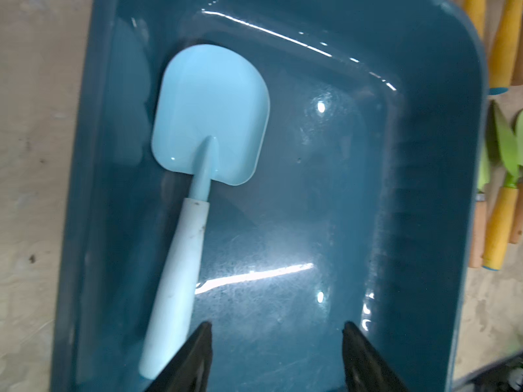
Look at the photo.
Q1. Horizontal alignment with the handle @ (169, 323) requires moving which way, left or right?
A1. Left

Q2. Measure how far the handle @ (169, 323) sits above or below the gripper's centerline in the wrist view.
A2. Down 0.036 metres

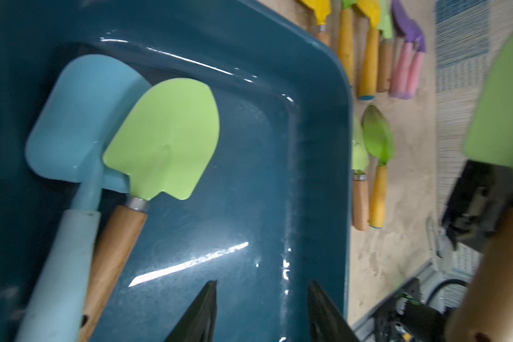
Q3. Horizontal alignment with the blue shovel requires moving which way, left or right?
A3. Left

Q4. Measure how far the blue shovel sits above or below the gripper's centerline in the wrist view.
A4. Up 0.074 metres

